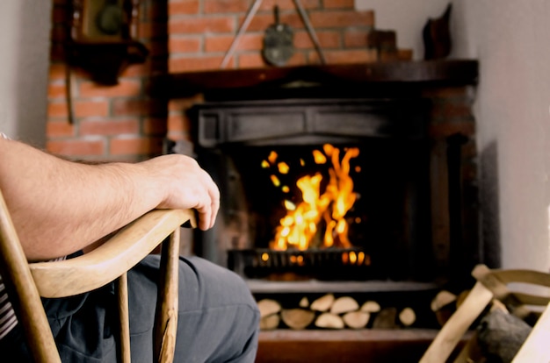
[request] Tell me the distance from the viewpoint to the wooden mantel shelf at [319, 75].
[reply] about 9.2 feet
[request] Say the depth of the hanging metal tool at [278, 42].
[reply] about 9.7 feet
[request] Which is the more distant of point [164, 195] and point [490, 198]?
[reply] point [490, 198]
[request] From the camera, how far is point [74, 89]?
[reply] about 10.3 feet
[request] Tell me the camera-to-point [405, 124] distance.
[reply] about 9.1 feet
